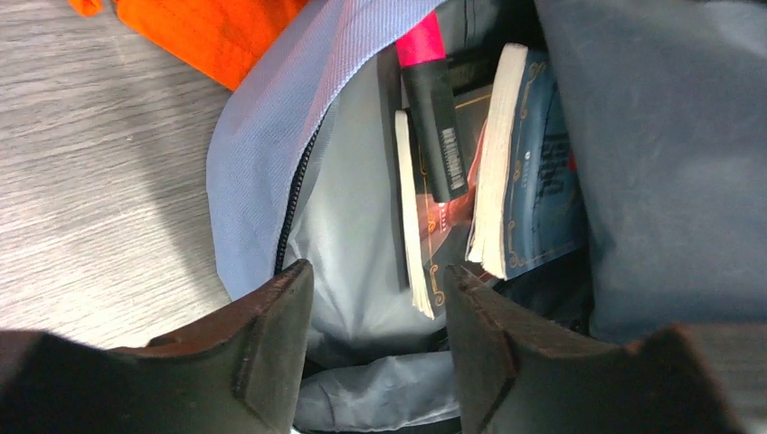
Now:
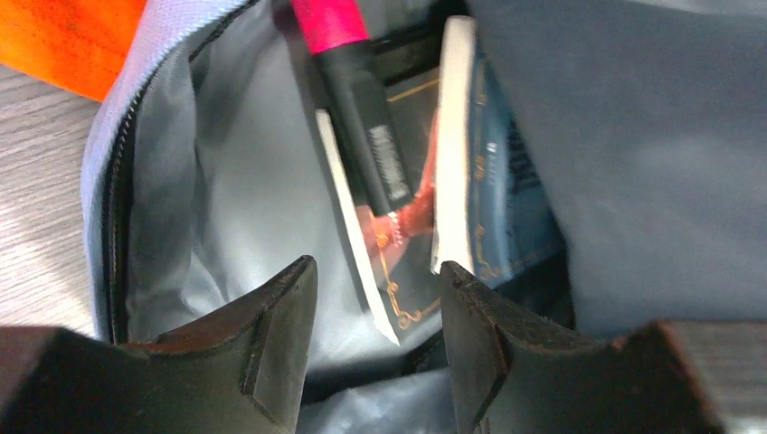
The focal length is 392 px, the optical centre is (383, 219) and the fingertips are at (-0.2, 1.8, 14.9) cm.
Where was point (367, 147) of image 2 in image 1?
[438, 144]
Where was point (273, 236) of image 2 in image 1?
[346, 214]
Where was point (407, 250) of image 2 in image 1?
[448, 237]
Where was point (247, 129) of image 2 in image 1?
[341, 124]
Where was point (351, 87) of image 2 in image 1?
[431, 95]
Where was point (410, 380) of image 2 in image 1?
[439, 355]
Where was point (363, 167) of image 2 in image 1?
[432, 161]
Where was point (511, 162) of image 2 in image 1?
[541, 169]
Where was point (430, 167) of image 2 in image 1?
[474, 168]
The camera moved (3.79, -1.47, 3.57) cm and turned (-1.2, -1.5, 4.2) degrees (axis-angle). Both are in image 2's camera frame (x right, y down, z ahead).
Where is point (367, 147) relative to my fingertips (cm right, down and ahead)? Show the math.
Match in image 1: (438, 144)
Lens distortion: small
Corrected for the turn = (438, 144) rotated by (1.2, 1.5, -4.2) degrees = (443, 131)
Parallax in x = 443 - 367 = 76 px
Pixels from centre = 443 - 383 = 60 px
Depth = (focal length * move right - pixels from centre * move ahead) / parallax = (392 * 3.79 - 60 * 3.57) / 76 = (1485.68 - 214.2) / 76 = 1271.48 / 76 = 16.7 cm
Right of the camera = (x - centre x) * depth / focal length = (367 - 383) * 16.7 / 392 = -0.7 cm
Down from the camera = (y - centre y) * depth / focal length = (147 - 219) * 16.7 / 392 = -3.1 cm
Offset = (right, down, depth) - fingertips = (-0.7, -3.1, 16.7) - (-0.2, 1.8, 14.9) = (-0.5, -4.9, 1.8) cm
Would closing now pinch that exact spot? no
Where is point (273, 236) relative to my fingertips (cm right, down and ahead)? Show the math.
Match in image 1: (346, 214)
Lens distortion: small
Corrected for the turn = (346, 214) rotated by (1.2, 1.5, -4.2) degrees = (356, 208)
Parallax in x = 356 - 273 = 83 px
Pixels from centre = 356 - 383 = -27 px
Depth = (focal length * move right - pixels from centre * move ahead) / parallax = (392 * 3.79 - (-27) * 3.57) / 83 = (1485.68 - (-96.39)) / 83 = 1582.07 / 83 = 19.1 cm
Right of the camera = (x - centre x) * depth / focal length = (273 - 383) * 19.1 / 392 = -5.4 cm
Down from the camera = (y - centre y) * depth / focal length = (236 - 219) * 19.1 / 392 = 0.8 cm
Offset = (right, down, depth) - fingertips = (-5.4, 0.8, 19.1) - (-0.2, 1.8, 14.9) = (-5.2, -1.0, 4.2) cm
Would closing now pinch that exact spot? no
